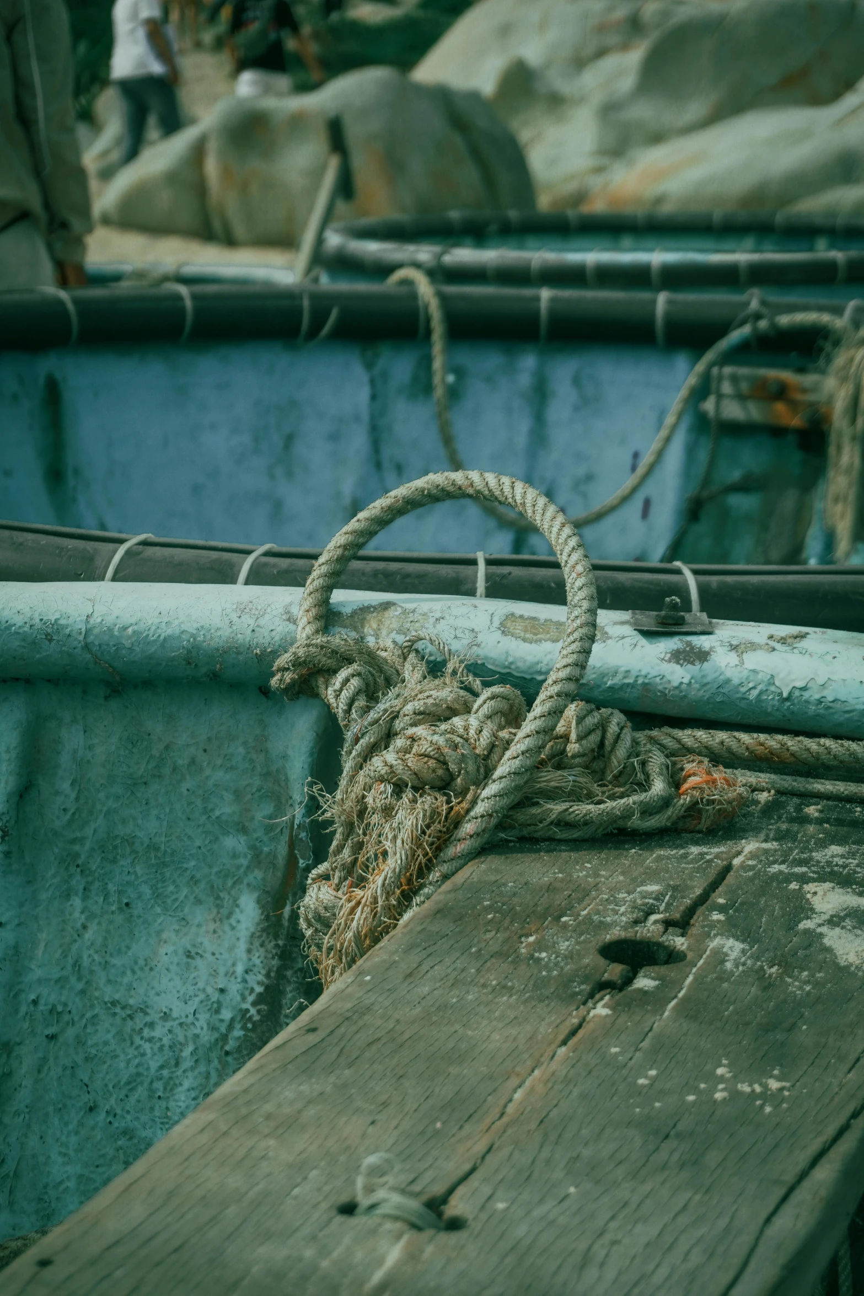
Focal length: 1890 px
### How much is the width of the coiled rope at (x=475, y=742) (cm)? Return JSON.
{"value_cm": 38}

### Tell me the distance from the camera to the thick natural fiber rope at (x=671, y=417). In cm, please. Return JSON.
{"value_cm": 202}

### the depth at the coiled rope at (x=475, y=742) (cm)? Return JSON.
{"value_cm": 139}

